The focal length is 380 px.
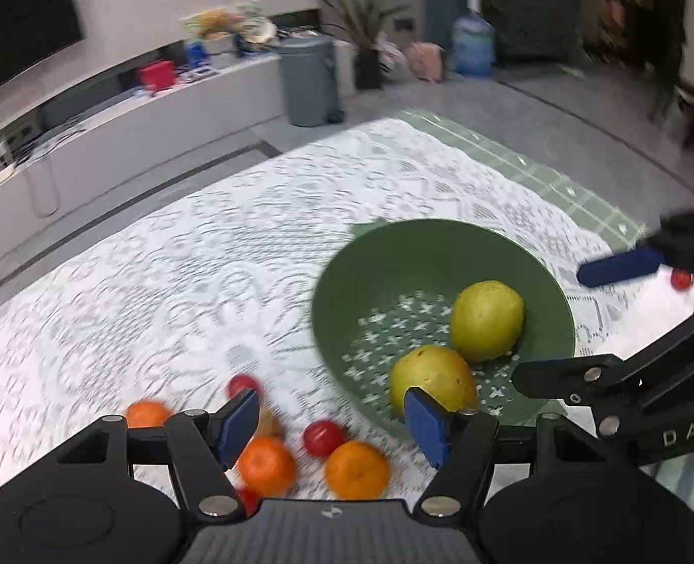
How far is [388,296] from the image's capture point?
13.94 inches

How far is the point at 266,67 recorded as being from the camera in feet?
4.980

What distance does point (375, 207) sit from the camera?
0.476m

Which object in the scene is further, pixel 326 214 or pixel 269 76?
pixel 269 76

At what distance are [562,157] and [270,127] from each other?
1.335 meters

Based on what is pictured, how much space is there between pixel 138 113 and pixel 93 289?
127.2cm

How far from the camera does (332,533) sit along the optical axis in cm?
5.2

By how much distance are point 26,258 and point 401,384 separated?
1.689 m

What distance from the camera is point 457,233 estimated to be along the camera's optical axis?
1.064ft

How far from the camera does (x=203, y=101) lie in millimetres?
1452

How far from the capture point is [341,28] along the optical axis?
1.745m

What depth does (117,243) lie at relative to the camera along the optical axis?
1.551 feet

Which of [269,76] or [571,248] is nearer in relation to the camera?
[571,248]

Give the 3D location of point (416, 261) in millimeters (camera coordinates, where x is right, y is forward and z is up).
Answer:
(64, 345, 19)

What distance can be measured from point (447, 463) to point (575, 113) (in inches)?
95.56

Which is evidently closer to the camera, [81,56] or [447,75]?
[81,56]

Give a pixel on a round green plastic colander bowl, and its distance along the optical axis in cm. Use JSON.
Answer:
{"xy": [431, 256], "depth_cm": 34.1}

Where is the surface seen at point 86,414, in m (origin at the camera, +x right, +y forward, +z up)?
(-0.258, 0.293, -0.127)
